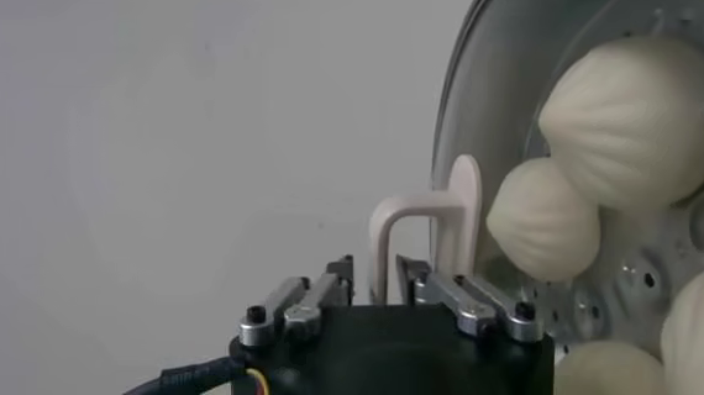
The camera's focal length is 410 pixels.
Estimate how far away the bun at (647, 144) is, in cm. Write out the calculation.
Actual size ≈ 7.6 cm
Edges: (603, 46), (673, 201)
Size in pixels = √((673 − 603)² + (201 − 46)²) = 170 px
Distance = focal length × actual size ÷ size in pixels = 410 × 7.6 ÷ 170 = 18.3 cm
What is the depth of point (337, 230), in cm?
53.6
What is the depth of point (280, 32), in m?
0.490
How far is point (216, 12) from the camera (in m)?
0.483
